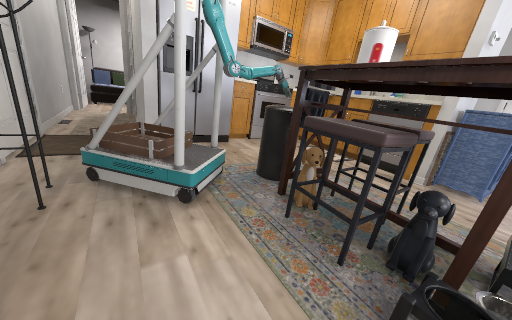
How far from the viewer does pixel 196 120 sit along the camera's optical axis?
248.6 centimetres

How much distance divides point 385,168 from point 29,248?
320.2 centimetres

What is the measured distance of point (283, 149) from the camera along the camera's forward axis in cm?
168.2

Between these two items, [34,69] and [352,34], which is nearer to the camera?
[34,69]

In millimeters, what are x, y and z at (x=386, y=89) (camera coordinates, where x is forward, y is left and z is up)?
(1329, -889, 480)

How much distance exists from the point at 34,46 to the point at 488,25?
4.546m

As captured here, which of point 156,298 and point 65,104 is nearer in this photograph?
point 156,298

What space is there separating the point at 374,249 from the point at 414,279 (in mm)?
203

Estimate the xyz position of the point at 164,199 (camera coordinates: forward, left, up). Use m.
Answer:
(1.264, 0.593, -0.256)

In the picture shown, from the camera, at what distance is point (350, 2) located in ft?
9.974

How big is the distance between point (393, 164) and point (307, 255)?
7.080ft

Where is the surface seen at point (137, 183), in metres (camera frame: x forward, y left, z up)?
(1.254, 0.762, -0.151)

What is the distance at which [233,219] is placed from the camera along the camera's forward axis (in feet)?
3.794

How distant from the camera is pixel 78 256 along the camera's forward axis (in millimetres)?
795

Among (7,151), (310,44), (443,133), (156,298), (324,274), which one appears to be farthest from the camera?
(310,44)

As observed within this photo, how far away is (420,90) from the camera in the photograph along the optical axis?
1.179 m

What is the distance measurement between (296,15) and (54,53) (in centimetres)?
372.8

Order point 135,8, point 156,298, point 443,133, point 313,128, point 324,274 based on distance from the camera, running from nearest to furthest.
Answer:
1. point 156,298
2. point 324,274
3. point 313,128
4. point 443,133
5. point 135,8

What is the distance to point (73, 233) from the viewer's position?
0.903 metres

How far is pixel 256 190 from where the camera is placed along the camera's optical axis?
1.549 metres

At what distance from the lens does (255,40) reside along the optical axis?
295.8 cm

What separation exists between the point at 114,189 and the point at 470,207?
2.998 m

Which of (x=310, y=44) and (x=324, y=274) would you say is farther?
(x=310, y=44)
